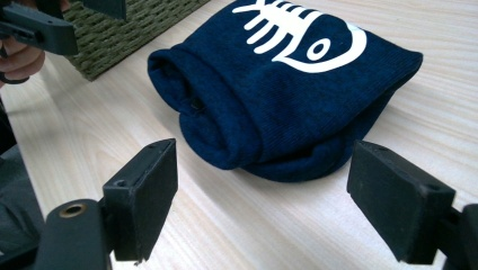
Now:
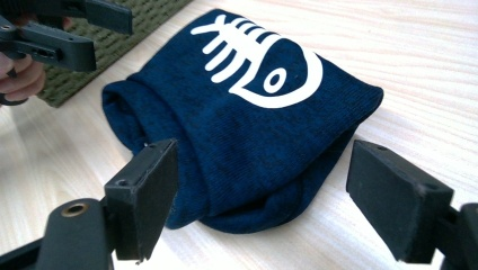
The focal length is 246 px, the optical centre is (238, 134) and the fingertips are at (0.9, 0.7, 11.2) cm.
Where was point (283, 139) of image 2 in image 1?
[329, 96]
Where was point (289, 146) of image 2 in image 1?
[335, 101]
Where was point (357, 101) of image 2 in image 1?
[401, 62]
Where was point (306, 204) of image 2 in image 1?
[347, 157]
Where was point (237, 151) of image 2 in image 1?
[285, 106]
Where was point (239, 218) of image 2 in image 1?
[288, 164]
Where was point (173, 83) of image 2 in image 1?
[218, 52]
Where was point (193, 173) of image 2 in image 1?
[245, 122]
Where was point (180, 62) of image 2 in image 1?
[223, 36]
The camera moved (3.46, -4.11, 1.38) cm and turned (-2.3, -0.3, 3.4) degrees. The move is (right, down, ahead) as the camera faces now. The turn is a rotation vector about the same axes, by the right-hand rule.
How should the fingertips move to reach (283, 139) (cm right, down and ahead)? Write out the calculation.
Same point in image 1: (329, 96)
Lens distortion: small
Corrected for the turn = (329, 96) rotated by (2.3, 0.3, -3.4) degrees = (328, 80)
Disparity in y = 80 - 139 = -59 px
Pixels from centre = 80 - 134 = -54 px
Depth = (focal length * move down - pixels from centre * move ahead) / disparity = (246 * (-4.11) - (-54) * 1.38) / (-59) = (-1011.06 - (-74.52)) / (-59) = -936.54 / (-59) = 15.9 cm
Right of the camera = (x - centre x) * depth / focal length = (283 - 238) * 15.9 / 246 = 2.9 cm
Down from the camera = (y - centre y) * depth / focal length = (139 - 134) * 15.9 / 246 = 0.3 cm
Offset = (right, down, depth) - fingertips = (2.9, 0.3, 15.9) - (0.9, 0.7, 11.2) = (2.0, -0.4, 4.7) cm
Would closing now pinch that exact spot? no
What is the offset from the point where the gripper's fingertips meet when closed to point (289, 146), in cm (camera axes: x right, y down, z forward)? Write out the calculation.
Same point in image 1: (335, 101)
Lens distortion: small
Corrected for the turn = (335, 101) rotated by (2.3, 0.3, -3.4) degrees = (335, 85)
Disparity in y = 85 - 146 = -61 px
Pixels from centre = 85 - 134 = -49 px
Depth = (focal length * move down - pixels from centre * move ahead) / disparity = (246 * (-4.11) - (-49) * 1.38) / (-61) = (-1011.06 - (-67.62)) / (-61) = -943.44 / (-61) = 15.5 cm
Right of the camera = (x - centre x) * depth / focal length = (289 - 238) * 15.5 / 246 = 3.2 cm
Down from the camera = (y - centre y) * depth / focal length = (146 - 134) * 15.5 / 246 = 0.8 cm
Offset = (right, down, depth) - fingertips = (3.2, 0.8, 15.5) - (0.9, 0.7, 11.2) = (2.3, 0.1, 4.3) cm
Would closing now pinch that exact spot? no
